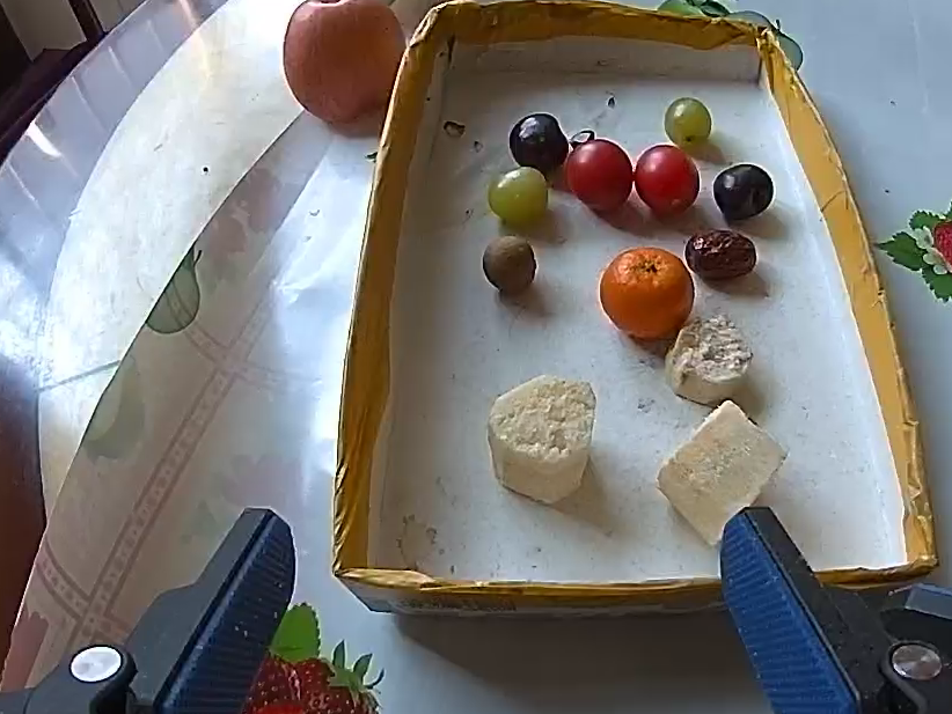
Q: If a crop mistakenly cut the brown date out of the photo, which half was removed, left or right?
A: Right
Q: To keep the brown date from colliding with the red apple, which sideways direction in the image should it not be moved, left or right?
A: Left
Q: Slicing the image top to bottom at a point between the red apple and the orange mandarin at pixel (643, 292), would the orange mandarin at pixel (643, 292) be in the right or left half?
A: Right
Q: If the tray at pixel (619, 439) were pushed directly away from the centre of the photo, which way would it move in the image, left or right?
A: Right
